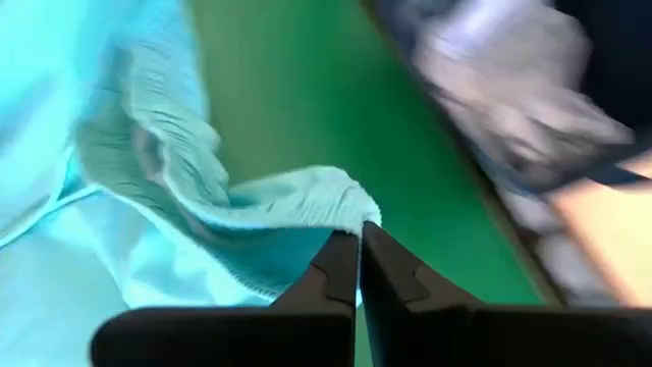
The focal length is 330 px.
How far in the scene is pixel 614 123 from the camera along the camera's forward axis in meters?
0.438

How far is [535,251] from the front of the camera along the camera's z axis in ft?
1.733

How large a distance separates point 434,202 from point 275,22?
0.425 meters

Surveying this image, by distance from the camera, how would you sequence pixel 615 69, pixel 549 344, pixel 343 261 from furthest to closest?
pixel 615 69 → pixel 343 261 → pixel 549 344

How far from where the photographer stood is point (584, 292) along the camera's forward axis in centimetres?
51.5

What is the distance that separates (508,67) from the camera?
1.705ft

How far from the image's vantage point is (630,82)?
0.478m

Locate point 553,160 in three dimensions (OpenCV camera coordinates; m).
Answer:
(0.289, -0.030, 0.414)

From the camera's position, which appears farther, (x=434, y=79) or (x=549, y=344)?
(x=434, y=79)

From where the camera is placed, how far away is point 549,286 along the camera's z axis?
1.667 feet

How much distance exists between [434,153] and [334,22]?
314mm

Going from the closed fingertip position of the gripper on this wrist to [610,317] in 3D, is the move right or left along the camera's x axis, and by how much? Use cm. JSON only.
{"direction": "right", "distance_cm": 2.0}

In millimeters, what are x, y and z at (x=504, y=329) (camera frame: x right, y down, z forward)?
(19, 15, 34)

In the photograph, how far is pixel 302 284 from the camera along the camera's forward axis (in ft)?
0.211

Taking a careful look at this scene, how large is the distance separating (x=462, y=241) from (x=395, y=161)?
0.161 m

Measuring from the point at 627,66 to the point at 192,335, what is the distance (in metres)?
0.664

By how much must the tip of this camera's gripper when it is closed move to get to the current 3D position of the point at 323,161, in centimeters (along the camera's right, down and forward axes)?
(-1.4, -5.4, 40.3)

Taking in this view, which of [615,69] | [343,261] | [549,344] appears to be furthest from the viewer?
[615,69]

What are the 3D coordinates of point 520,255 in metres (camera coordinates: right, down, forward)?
(0.309, 0.112, 0.520)

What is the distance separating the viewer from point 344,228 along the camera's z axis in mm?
97

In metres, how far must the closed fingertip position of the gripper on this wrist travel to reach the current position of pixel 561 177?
0.414

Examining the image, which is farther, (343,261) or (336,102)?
(336,102)

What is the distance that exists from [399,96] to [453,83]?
11.2 cm

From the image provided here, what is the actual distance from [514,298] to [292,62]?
0.519 m

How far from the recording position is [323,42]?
605 millimetres

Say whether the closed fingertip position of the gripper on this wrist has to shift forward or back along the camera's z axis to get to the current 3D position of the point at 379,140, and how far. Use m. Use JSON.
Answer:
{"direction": "forward", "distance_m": 0.438}

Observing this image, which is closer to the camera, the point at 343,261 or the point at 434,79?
the point at 343,261
